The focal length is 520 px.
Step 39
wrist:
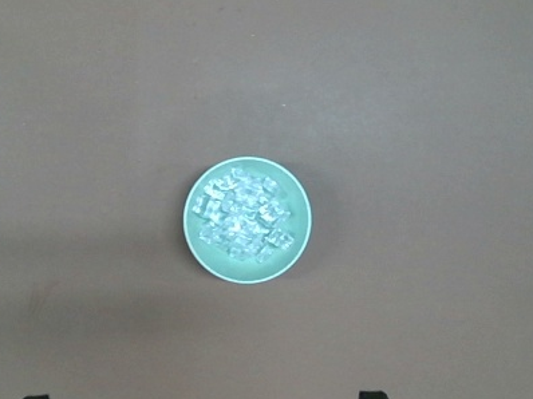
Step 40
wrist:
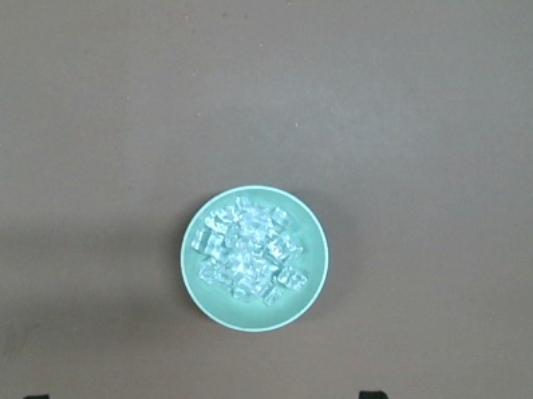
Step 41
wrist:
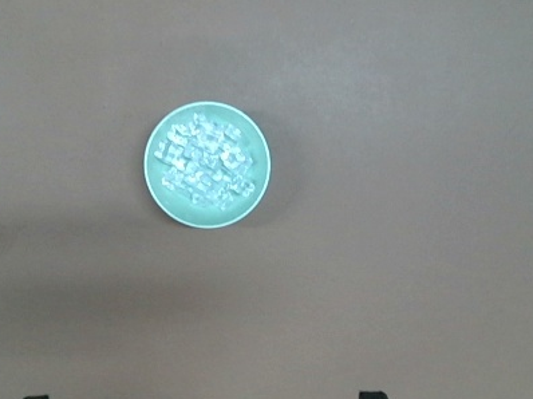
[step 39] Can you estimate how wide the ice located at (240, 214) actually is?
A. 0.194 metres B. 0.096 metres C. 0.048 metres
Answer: B.
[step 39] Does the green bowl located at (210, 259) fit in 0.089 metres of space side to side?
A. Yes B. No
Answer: B.
